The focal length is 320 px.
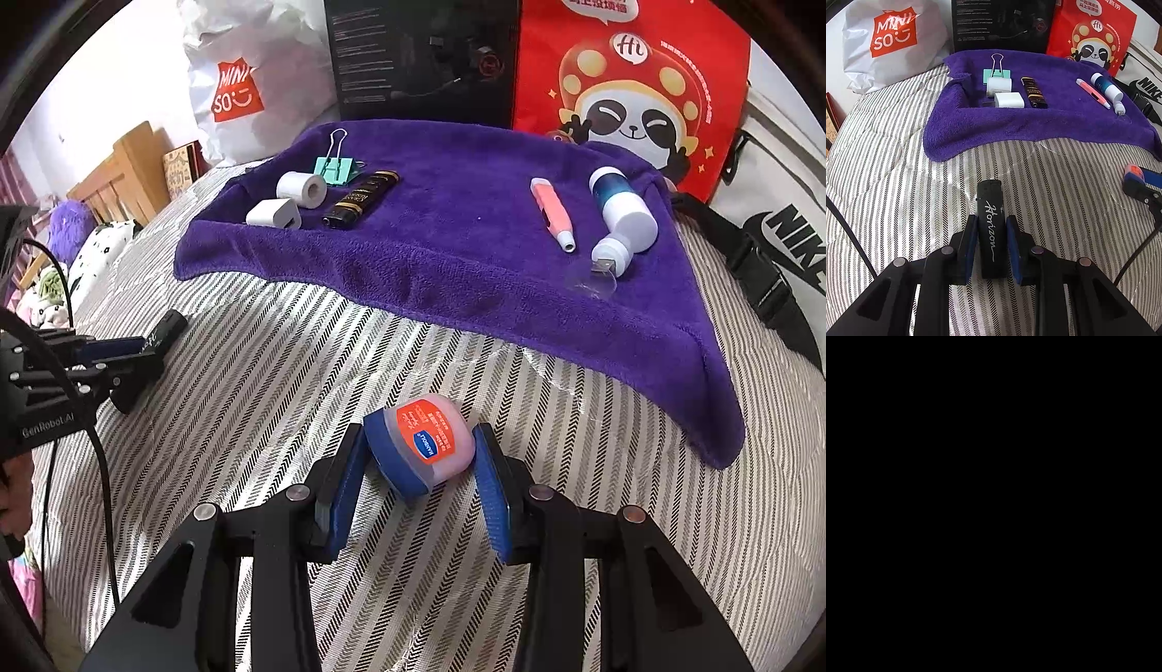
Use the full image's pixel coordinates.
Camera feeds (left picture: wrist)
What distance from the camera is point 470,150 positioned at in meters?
0.249

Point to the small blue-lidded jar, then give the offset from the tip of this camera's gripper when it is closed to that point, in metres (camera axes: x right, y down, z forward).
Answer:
[420, 447], offset (-0.001, -0.004, -0.024)

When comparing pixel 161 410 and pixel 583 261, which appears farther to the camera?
pixel 583 261

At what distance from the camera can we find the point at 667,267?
0.465ft

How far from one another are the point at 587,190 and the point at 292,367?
0.857ft

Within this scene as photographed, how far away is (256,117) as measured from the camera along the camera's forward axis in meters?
0.261

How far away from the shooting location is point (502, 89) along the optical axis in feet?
0.746

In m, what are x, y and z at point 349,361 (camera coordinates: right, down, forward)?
(-0.033, 0.005, 0.149)

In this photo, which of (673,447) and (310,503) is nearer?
(310,503)

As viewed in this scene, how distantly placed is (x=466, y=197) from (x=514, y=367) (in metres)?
0.145

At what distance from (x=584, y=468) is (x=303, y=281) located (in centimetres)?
17.7

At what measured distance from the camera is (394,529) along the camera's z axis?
0.347 ft

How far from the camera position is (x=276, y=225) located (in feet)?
0.609

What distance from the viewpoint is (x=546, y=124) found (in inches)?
8.99

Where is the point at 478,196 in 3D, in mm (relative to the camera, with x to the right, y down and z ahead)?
(44, -117, 216)

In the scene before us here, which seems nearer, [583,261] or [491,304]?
[491,304]

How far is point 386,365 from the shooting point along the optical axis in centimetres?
14.6

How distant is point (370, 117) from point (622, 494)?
415mm
